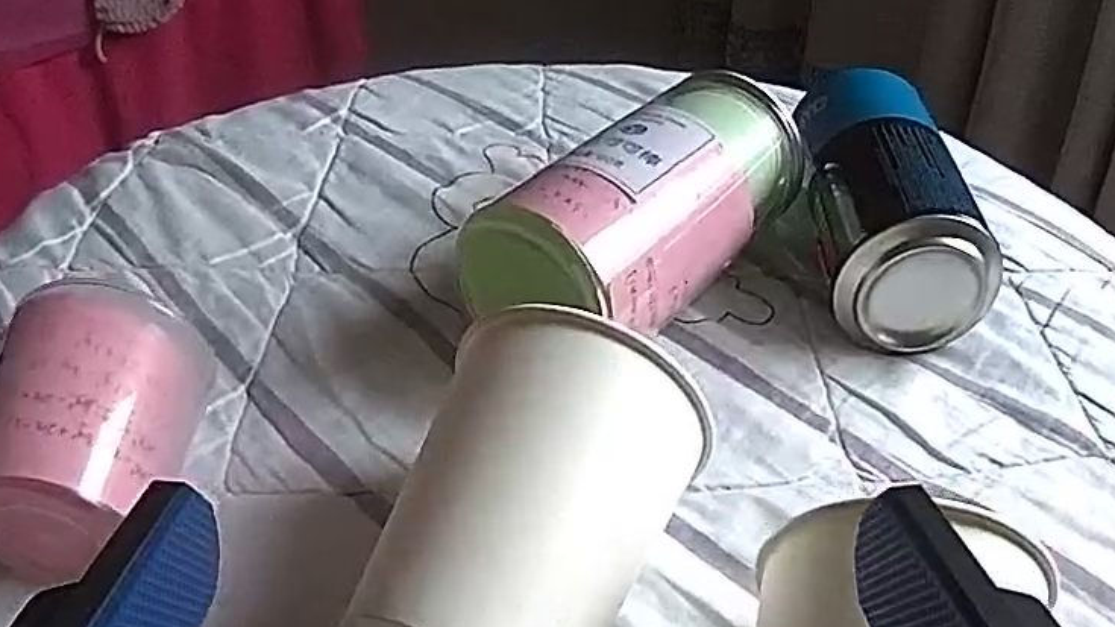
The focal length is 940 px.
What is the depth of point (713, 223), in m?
0.32
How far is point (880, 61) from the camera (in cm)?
104.6
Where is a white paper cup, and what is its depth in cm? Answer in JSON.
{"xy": [552, 468], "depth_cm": 20.4}
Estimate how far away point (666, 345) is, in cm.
32.5
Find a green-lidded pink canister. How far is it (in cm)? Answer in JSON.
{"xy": [645, 207], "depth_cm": 29.3}
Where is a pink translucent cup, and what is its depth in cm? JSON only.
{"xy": [97, 392], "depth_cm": 22.6}
